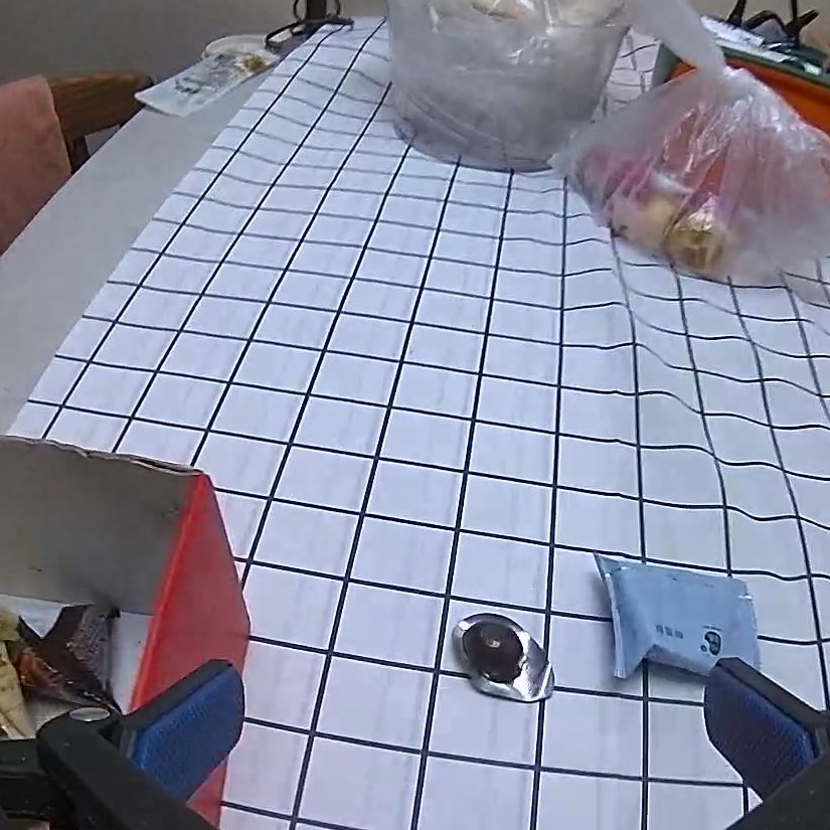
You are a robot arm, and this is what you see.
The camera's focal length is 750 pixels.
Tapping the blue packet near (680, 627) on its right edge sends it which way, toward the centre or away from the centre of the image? toward the centre
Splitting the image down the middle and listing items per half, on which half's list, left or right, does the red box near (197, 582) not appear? right
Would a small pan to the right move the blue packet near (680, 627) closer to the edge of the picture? no
